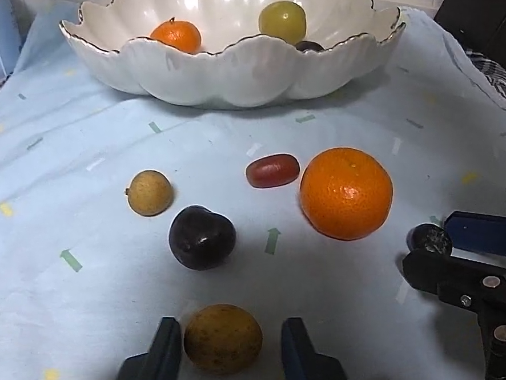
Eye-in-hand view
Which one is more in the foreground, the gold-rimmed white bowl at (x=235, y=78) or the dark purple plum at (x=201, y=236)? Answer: the dark purple plum
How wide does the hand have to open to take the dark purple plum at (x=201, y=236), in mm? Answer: around 28 mm
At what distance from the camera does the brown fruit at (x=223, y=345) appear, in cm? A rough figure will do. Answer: around 11 cm
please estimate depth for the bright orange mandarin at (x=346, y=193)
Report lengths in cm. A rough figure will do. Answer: around 15 cm
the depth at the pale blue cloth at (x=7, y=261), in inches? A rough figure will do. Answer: around 6 in
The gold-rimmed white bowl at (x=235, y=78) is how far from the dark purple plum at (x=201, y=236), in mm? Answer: around 98 mm
